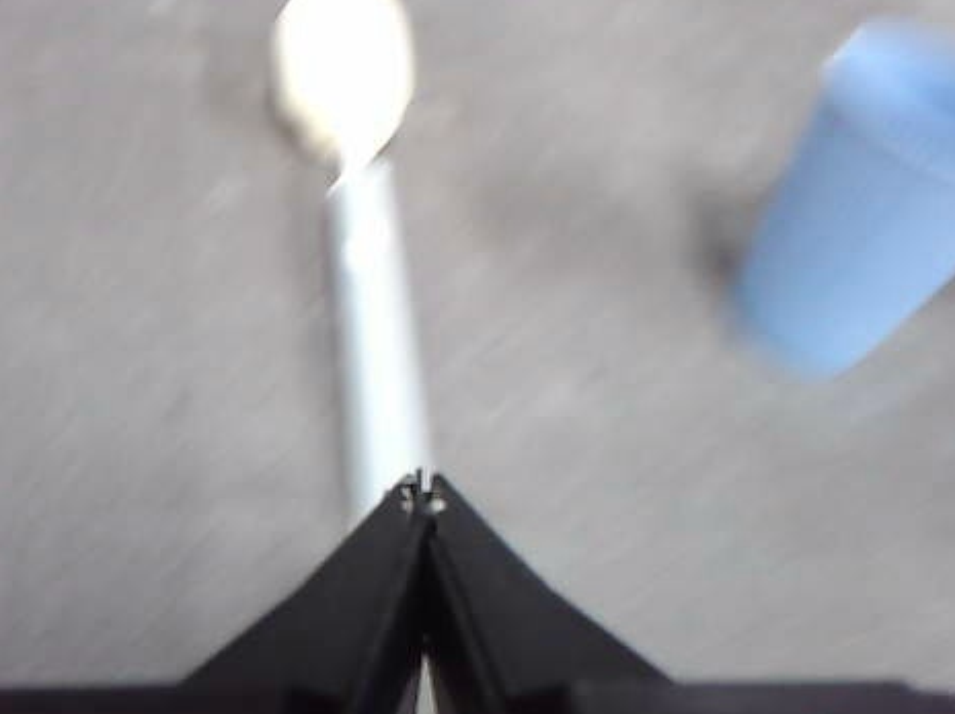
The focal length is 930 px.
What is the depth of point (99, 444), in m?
0.269
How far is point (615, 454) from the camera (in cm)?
31.6
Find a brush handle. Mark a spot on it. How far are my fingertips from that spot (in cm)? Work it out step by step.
Where the fingertips would meet: pixel (421, 507), depth ≈ 13.3 cm
Brush handle: pixel (387, 425), depth ≈ 30.0 cm
Ahead = object depth − fingertip depth = 30.0 − 13.3 = 16.7 cm
Right of the fingertips ≈ -1.1 cm
Down from the fingertips ≈ 0.7 cm
Straight-line distance = √(ahead² + right² + down²) = √(16.7² + (-1.1)² + 0.7²) = 16.8 cm
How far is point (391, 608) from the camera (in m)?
0.096
